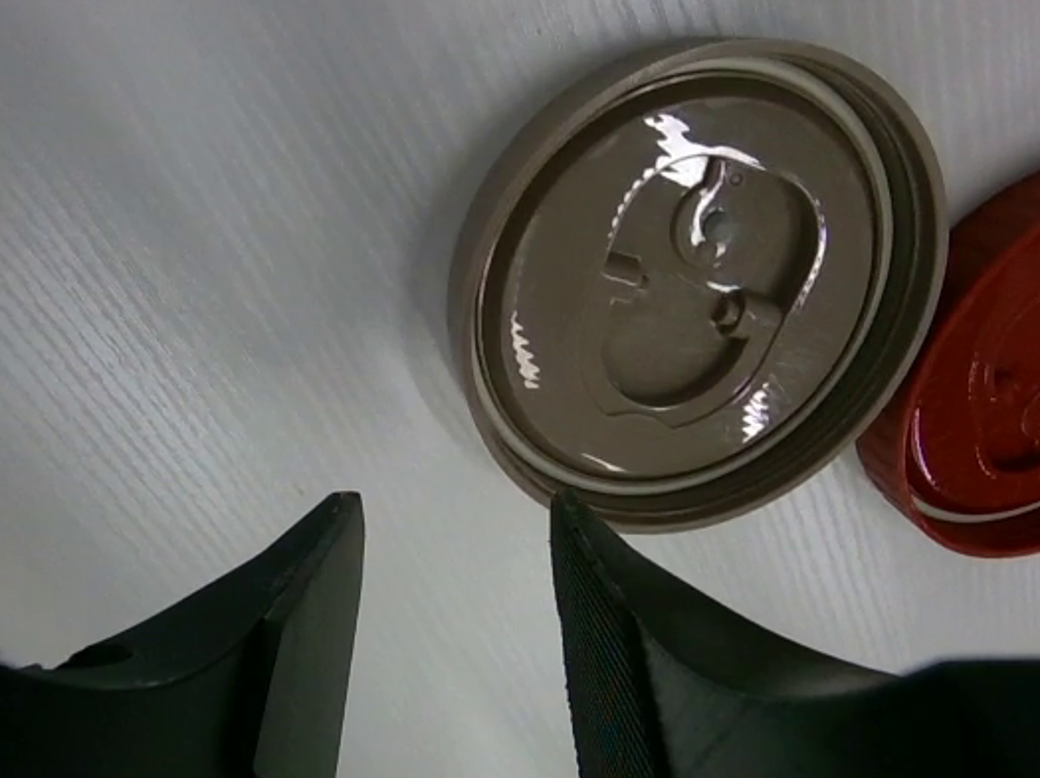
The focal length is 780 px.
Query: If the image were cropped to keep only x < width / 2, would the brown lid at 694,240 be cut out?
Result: Yes.
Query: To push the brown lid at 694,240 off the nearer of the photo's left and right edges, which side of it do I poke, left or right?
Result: Left.
